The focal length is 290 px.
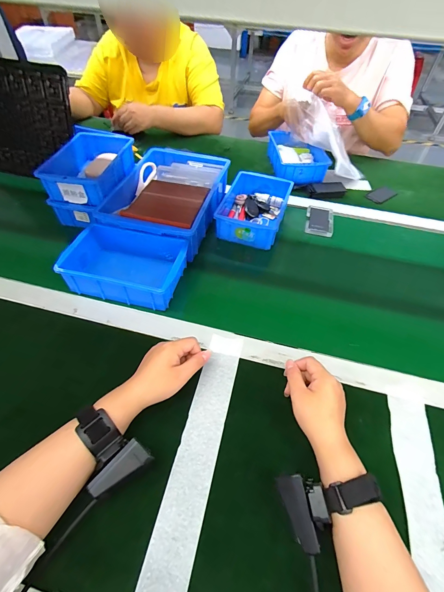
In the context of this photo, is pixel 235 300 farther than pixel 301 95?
No

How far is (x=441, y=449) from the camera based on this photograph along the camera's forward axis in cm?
38.1

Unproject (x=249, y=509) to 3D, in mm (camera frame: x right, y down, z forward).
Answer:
(32, 248, 338)

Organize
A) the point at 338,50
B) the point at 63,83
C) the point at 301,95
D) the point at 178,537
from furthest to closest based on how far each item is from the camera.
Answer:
the point at 301,95
the point at 338,50
the point at 63,83
the point at 178,537

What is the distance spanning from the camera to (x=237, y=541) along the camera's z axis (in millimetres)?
322

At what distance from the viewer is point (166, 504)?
33.8cm

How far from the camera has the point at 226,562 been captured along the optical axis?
1.022 feet

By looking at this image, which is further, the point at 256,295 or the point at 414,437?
the point at 256,295

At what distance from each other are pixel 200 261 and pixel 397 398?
40.4cm

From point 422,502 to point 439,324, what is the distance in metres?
0.298

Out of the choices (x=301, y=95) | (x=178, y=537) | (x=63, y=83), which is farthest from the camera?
(x=301, y=95)

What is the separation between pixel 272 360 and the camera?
45.5 centimetres

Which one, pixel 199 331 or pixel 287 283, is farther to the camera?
pixel 287 283

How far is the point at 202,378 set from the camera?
17.01 inches

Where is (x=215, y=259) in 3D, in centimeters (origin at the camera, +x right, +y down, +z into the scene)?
(-1.3, -7.4, 59.3)

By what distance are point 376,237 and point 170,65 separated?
0.889m

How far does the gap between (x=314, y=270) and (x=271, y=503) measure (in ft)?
1.368

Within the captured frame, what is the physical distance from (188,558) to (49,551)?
14.4cm

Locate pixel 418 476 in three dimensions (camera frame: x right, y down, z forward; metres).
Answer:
(0.244, 0.225, 0.362)

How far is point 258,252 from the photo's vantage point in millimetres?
622

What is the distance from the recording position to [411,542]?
1.071 ft

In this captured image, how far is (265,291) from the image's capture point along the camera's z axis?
1.967 feet

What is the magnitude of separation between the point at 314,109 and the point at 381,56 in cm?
33.5
